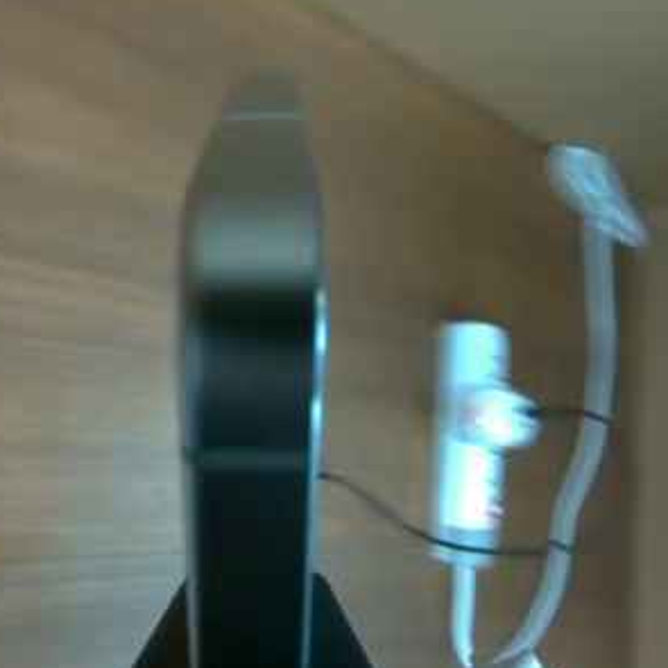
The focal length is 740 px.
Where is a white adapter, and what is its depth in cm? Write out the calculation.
Position in the image: (487, 424)
Edges: (481, 546), (490, 325)
Span in pixels = sqrt((490 - 481)^2 + (546 - 325)^2) = 221 px
Physical span ≈ 18.9 cm
Distance = focal length * physical span / span in pixels = 740 * 18.9 / 221 = 63.3 cm
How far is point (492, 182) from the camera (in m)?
0.703
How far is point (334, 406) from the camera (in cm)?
54.1
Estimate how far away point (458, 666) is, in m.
0.634
